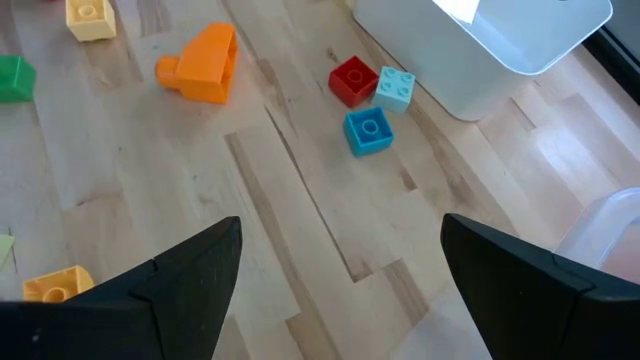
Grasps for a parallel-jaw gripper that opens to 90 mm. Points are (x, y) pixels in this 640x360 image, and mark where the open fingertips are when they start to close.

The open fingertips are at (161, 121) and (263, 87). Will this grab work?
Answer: No

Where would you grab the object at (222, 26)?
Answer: [[150, 80], [250, 55]]

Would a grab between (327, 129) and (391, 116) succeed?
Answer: Yes

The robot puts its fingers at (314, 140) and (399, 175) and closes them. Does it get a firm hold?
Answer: No

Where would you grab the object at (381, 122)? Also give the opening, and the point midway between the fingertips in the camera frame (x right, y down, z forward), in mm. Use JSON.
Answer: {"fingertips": [[322, 123], [404, 158]], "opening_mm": 77, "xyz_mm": [39, -32, 283]}

